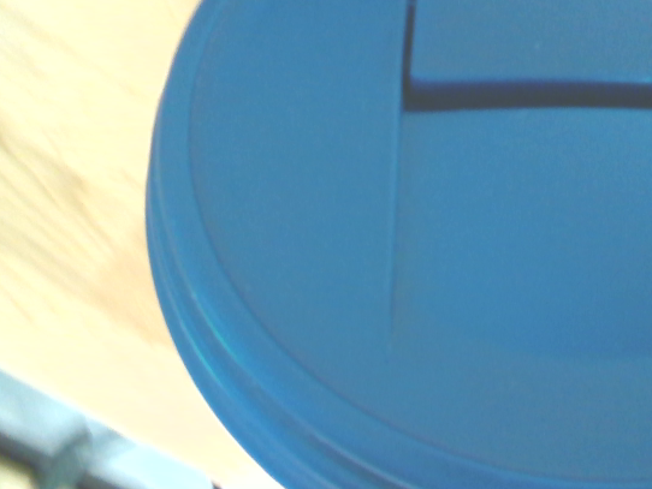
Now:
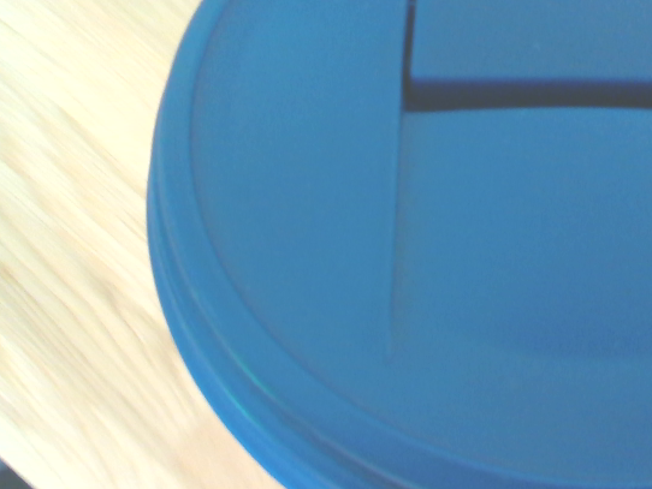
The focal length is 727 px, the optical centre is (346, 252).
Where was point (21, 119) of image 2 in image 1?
out of view
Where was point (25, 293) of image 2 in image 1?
out of view
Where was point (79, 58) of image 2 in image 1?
out of view
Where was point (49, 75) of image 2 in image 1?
out of view
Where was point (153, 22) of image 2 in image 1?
out of view
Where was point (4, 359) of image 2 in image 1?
out of view
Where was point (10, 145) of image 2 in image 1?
out of view
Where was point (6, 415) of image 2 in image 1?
out of view
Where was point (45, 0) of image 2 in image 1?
out of view
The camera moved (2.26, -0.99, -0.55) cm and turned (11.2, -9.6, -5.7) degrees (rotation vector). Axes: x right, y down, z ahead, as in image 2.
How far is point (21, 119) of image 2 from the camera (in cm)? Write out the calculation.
In image 1: out of view, so can't triangulate
Depth by eye ≈ 36.3 cm
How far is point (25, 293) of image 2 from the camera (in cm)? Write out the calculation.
In image 1: out of view, so can't triangulate
Depth by eye ≈ 35.8 cm
